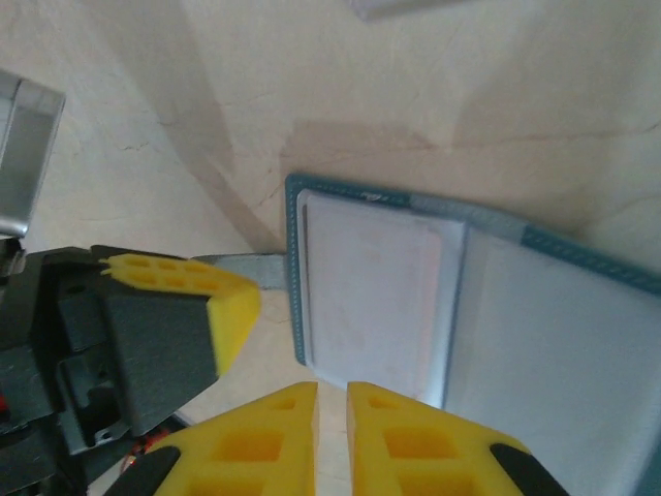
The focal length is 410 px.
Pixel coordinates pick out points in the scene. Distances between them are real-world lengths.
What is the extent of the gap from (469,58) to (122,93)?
0.193 meters

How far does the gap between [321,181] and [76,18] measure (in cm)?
18.1

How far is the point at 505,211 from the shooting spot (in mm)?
131

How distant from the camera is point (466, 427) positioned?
0.068 metres

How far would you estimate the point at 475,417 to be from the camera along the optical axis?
0.161 metres

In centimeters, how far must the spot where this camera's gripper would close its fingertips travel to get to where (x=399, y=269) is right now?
6.8

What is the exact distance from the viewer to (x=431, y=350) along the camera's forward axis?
6.19 inches

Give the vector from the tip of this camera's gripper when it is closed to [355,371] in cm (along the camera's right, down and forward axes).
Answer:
(1.2, 2.0, 9.2)

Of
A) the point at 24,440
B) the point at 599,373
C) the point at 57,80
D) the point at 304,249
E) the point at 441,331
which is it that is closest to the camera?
the point at 24,440

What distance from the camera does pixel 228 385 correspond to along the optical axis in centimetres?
28.3

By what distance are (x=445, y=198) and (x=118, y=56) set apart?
0.193 m

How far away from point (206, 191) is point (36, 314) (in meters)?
0.114

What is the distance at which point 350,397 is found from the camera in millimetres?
82

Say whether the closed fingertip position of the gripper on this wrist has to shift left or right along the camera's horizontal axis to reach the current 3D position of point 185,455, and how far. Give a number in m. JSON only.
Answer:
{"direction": "left", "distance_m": 0.023}

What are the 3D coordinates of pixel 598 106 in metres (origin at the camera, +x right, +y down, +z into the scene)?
(0.073, -0.038, 0.107)

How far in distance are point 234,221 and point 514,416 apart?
0.505 feet

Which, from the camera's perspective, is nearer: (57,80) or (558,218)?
(558,218)

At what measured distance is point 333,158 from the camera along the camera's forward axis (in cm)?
16.2

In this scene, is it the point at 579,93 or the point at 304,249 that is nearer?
the point at 579,93

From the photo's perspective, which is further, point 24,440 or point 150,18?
point 150,18

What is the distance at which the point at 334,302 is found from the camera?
176 mm

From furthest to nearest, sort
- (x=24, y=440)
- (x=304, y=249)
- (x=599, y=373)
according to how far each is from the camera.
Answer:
(x=304, y=249), (x=599, y=373), (x=24, y=440)

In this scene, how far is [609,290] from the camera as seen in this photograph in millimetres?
118

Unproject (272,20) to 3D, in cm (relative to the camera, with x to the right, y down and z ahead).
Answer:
(-2.1, -8.8, 15.5)

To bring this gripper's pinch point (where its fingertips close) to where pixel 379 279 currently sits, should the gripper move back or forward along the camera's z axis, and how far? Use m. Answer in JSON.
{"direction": "forward", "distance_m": 0.064}

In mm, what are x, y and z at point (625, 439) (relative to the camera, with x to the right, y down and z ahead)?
(97, 62, 130)

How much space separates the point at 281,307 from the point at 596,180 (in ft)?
0.498
